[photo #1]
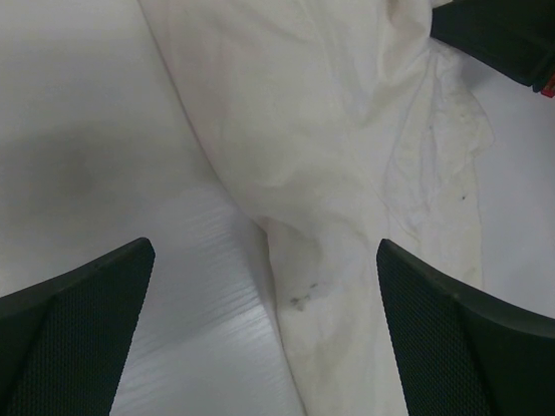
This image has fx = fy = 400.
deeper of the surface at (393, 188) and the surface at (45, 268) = surface at (393, 188)
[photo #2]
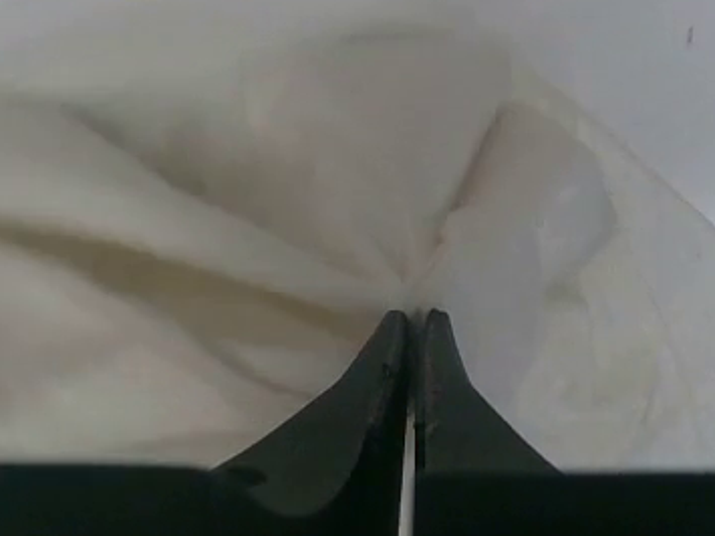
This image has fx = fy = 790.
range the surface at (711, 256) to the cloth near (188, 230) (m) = 0.264
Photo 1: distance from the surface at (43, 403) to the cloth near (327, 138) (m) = 0.179
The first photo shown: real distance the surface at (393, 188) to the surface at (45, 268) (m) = 0.206
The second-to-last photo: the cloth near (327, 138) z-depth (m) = 0.223
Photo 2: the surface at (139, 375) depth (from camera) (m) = 0.348
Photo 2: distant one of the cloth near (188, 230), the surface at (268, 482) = cloth near (188, 230)
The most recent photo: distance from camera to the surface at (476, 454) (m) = 0.082
